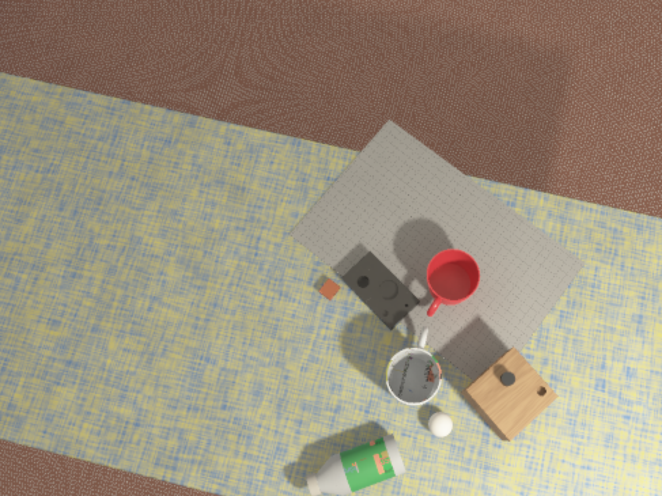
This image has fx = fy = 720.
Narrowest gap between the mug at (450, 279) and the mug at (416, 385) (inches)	0.7 inches
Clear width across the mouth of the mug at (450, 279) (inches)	2.9 inches
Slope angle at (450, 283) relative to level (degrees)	0 deg
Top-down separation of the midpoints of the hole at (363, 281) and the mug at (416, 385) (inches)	6.4 inches
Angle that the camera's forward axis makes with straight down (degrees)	15 deg
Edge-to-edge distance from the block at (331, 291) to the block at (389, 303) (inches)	0.4 inches
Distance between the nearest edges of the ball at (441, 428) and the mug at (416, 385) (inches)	0.8 inches
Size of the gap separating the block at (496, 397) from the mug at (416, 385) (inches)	1.4 inches
